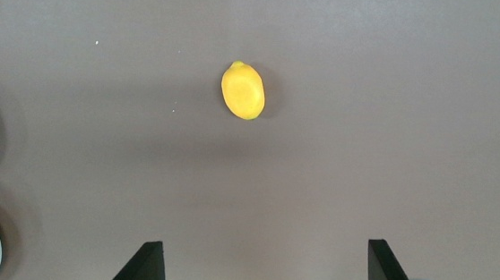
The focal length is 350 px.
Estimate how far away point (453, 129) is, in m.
0.57
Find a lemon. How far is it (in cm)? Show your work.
Pixel: (242, 82)
Endpoints: (242, 62), (242, 118)
Size in pixels = 118 - 62 = 56 px
Real size: about 8.4 cm
Distance = focal length * real size / size in pixels = 350 * 8.4 / 56 = 52.5 cm
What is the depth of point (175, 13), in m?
0.54
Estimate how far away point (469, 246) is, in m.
0.62
